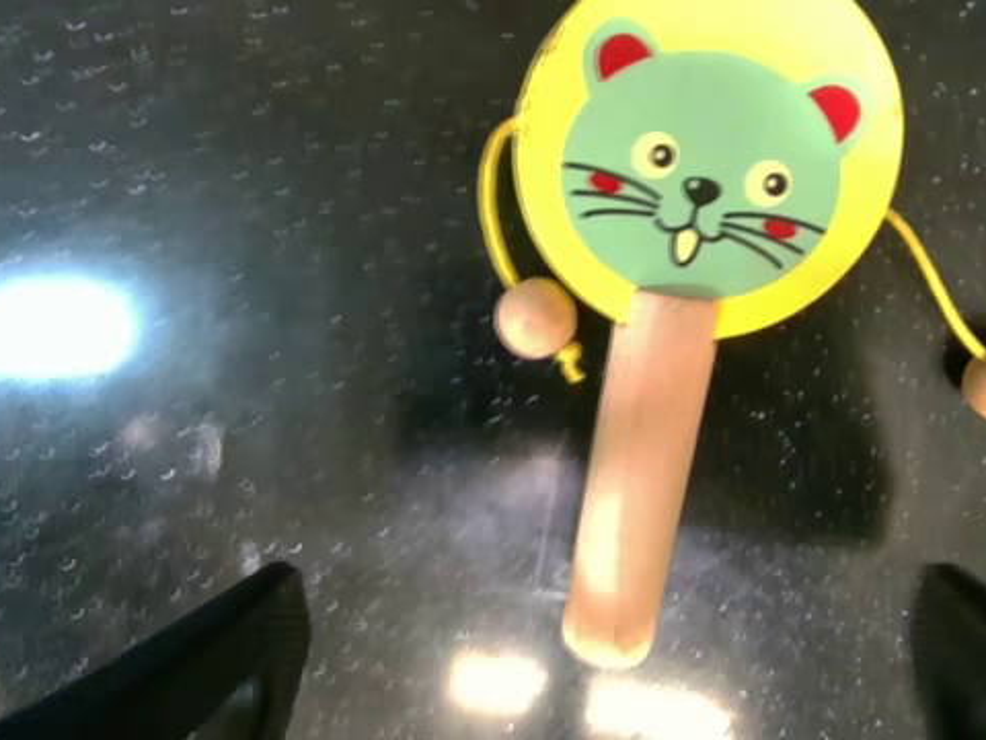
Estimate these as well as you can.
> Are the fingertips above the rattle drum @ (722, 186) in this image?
No.
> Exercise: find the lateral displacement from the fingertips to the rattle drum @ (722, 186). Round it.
Right by 2 centimetres.
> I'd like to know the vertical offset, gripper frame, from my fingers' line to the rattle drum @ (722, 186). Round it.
Up by 5 centimetres.
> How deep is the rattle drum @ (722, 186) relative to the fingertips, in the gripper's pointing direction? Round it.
About 2 centimetres.
